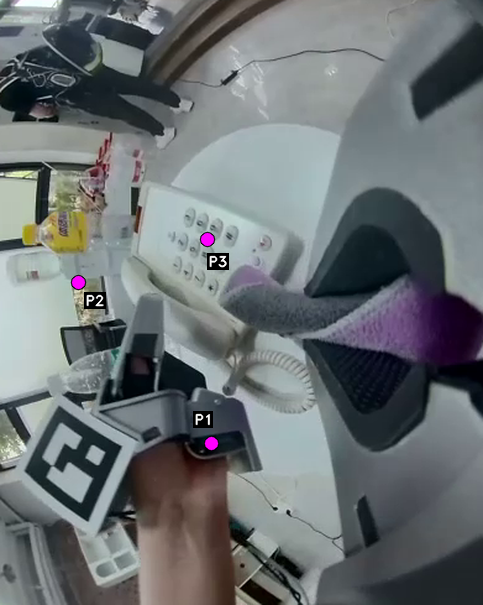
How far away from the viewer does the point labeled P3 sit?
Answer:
18.8 cm or so.
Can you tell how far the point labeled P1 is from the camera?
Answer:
The point labeled P1 sits about 11.4 cm away.
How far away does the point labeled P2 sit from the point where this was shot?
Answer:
That's 170.7 cm.
